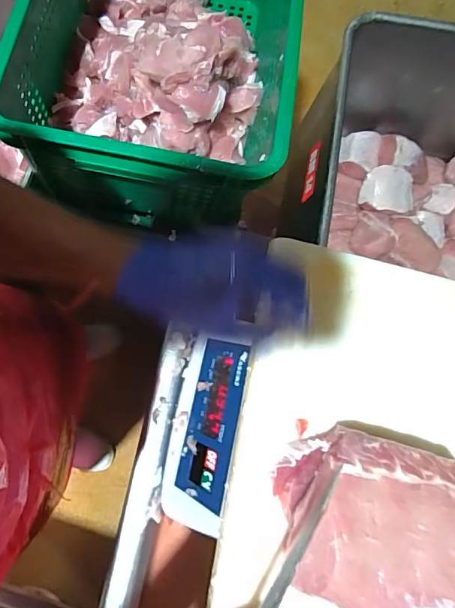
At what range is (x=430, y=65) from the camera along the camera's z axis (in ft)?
3.462

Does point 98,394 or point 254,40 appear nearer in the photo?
point 254,40

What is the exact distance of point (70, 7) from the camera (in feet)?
1.864

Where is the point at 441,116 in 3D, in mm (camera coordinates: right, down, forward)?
(595, -547, 1252)

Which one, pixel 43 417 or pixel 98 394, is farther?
pixel 98 394

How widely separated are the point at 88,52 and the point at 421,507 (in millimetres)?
705

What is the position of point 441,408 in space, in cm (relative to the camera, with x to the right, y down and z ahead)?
(19.1, 8.6, 47.9)

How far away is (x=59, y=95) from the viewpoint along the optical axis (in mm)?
588

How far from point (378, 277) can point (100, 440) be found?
1076 millimetres

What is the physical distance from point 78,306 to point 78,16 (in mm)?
913

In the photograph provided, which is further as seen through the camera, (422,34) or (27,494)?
(422,34)

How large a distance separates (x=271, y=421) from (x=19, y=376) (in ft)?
0.757

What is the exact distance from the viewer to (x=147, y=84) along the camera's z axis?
1.795 ft

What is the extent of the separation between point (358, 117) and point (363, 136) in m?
0.082

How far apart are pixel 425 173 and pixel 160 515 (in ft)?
4.061

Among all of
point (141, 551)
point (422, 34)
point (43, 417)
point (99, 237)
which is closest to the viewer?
point (99, 237)

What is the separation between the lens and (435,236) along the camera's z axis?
136.8 centimetres

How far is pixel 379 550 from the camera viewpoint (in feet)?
1.256

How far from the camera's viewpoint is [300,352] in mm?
449

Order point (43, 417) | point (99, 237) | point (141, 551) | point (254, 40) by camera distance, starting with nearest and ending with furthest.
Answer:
point (99, 237), point (43, 417), point (141, 551), point (254, 40)

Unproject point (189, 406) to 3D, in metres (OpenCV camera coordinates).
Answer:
(-0.053, 0.113, 0.548)

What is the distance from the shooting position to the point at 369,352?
0.470m

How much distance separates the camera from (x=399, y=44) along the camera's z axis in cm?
99.5
